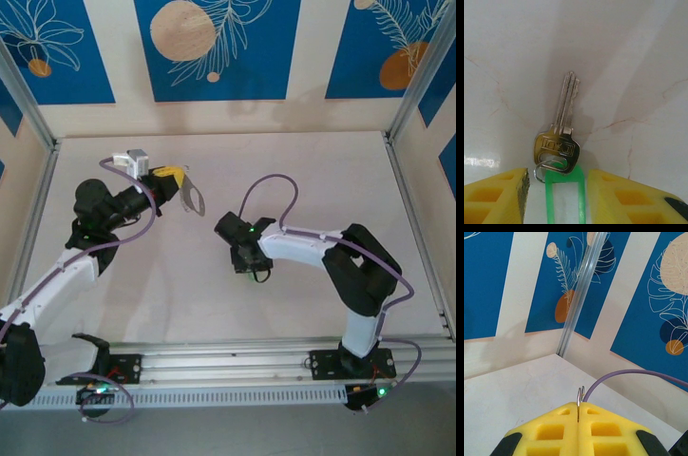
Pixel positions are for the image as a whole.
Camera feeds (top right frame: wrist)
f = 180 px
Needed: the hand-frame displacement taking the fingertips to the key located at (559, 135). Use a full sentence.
The hand-frame displacement from the fingertips to the key located at (559, 135) is 0.0 cm right, 1.8 cm up and 1.2 cm forward.
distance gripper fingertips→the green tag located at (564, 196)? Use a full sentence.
The Euclidean distance from the gripper fingertips to the green tag located at (564, 196) is 1.9 cm.
